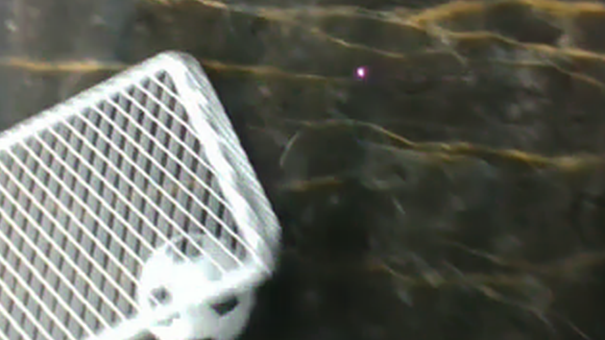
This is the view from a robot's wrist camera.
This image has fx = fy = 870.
Point (584, 39) is at a depth of 272 millimeters.
In this image, the depth of point (492, 93) is roughly 273 millimeters.
The distance between the lens and point (175, 60) is 256 millimeters.
The depth at point (350, 47) is 272 millimeters.
The distance from the camera to point (548, 72) is 273 millimeters.
Along the camera's viewing axis, point (479, 0) is 270 millimeters out.
